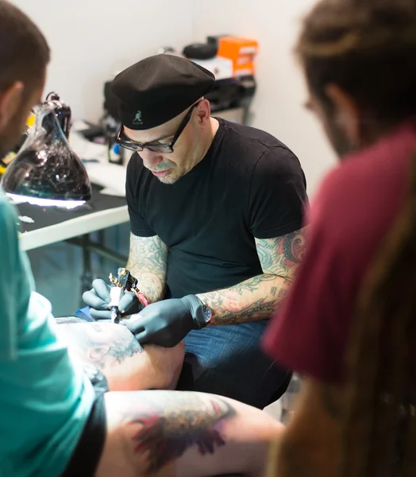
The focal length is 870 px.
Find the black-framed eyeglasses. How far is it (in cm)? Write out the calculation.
Position in the image: (154, 145)
Endpoints: (121, 146), (198, 103)
Apparent size = √((198 − 121)² + (146 − 103)²) = 88 px
Actual size ≈ 21.7 cm
Distance from the camera = focal length × actual size ÷ apparent size = 870 × 21.7 ÷ 88 = 214.5 cm
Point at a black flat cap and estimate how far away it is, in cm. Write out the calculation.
Position in the image: (159, 90)
Endpoints: (118, 105), (209, 71)
Apparent size = √((209 − 118)² + (105 − 71)²) = 97 px
Actual size ≈ 23.4 cm
Distance from the camera = focal length × actual size ÷ apparent size = 870 × 23.4 ÷ 97 = 209.9 cm
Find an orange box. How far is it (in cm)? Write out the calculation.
Position in the image: (239, 53)
Endpoints: (222, 36), (253, 74)
Apparent size = √((253 − 222)² + (74 − 36)²) = 49 px
Actual size ≈ 18.0 cm
Distance from the camera = focal length × actual size ÷ apparent size = 870 × 18.0 ÷ 49 = 319.6 cm
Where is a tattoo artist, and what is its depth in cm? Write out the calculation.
Position in the image: (205, 229)
Endpoints: (169, 55), (236, 398)
Apparent size = √((236 − 169)² + (398 − 55)²) = 349 px
Actual size ≈ 87.8 cm
Distance from the camera = focal length × actual size ÷ apparent size = 870 × 87.8 ÷ 349 = 218.9 cm
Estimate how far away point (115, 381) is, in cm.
190.2
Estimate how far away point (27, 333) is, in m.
1.627
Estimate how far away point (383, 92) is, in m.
1.320
